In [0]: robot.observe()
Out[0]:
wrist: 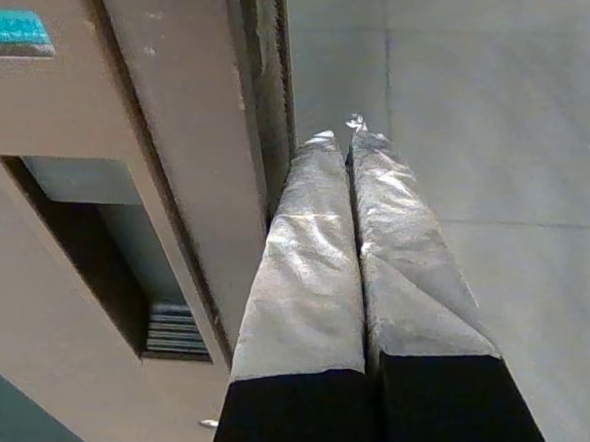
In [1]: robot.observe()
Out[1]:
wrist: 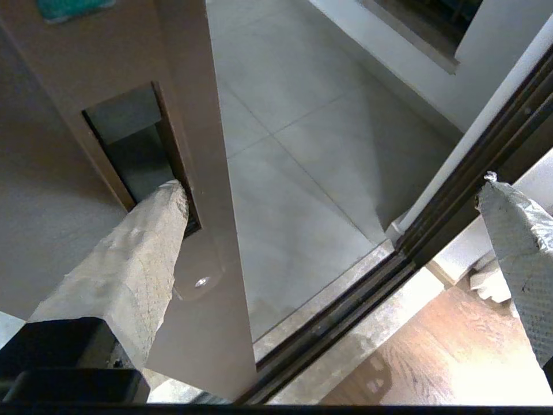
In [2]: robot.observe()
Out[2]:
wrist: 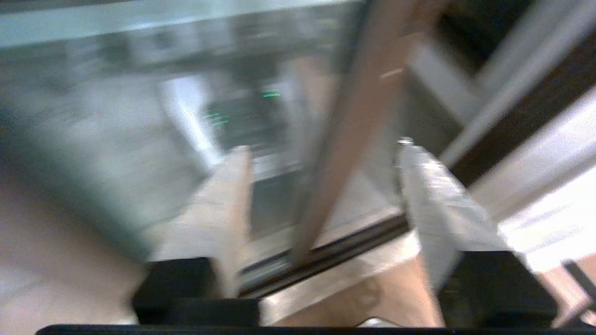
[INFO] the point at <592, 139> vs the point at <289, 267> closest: The point at <592, 139>.
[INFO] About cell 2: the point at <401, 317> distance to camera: 1.10 m.
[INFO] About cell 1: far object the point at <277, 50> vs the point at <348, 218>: The point at <277, 50>.
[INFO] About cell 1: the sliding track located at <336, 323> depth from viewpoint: 1.08 m.
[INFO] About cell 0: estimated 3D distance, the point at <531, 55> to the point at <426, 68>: 0.26 m.
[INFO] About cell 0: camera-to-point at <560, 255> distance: 1.26 m.
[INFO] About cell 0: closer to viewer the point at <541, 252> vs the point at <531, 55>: The point at <541, 252>.
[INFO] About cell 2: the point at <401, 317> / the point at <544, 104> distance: 0.82 m.
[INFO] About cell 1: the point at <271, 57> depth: 1.62 m.
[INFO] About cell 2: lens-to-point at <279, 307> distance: 1.09 m.
